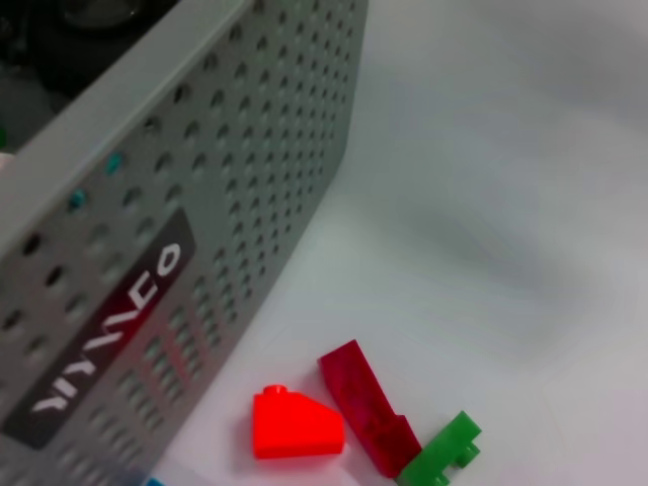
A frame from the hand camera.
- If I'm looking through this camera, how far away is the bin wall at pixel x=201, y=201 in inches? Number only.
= 5.8
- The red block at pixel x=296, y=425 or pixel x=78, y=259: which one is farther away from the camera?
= red block at pixel x=296, y=425
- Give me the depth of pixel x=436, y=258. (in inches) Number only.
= 10.5
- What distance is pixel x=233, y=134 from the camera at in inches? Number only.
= 5.8
